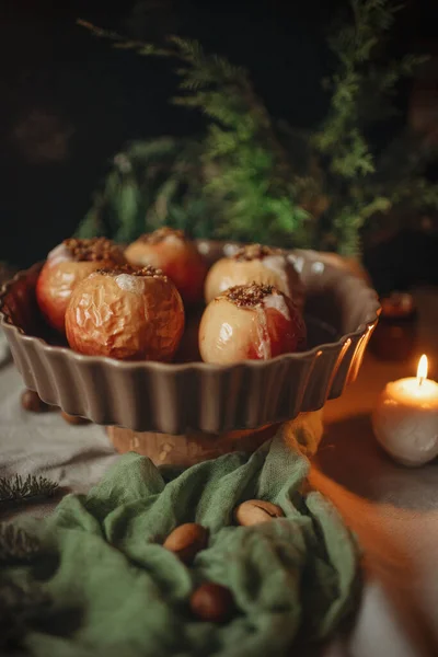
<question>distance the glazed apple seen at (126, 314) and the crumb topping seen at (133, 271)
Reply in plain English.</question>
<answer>The distance from the glazed apple seen at (126, 314) to the crumb topping seen at (133, 271) is 43 millimetres.</answer>
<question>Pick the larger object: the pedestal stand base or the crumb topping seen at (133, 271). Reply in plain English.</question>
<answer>Going by longest dimension, the larger of the pedestal stand base and the crumb topping seen at (133, 271) is the pedestal stand base.</answer>
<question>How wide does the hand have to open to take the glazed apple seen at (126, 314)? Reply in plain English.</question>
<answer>A grasp on the glazed apple seen at (126, 314) requires a jaw opening of about 71 millimetres.</answer>
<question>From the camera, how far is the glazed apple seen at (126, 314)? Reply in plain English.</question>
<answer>The camera is separated from the glazed apple seen at (126, 314) by 552 millimetres.</answer>
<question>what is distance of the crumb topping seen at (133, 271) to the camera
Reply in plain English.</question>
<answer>Relative to the camera, the crumb topping seen at (133, 271) sits at a depth of 584 millimetres.</answer>
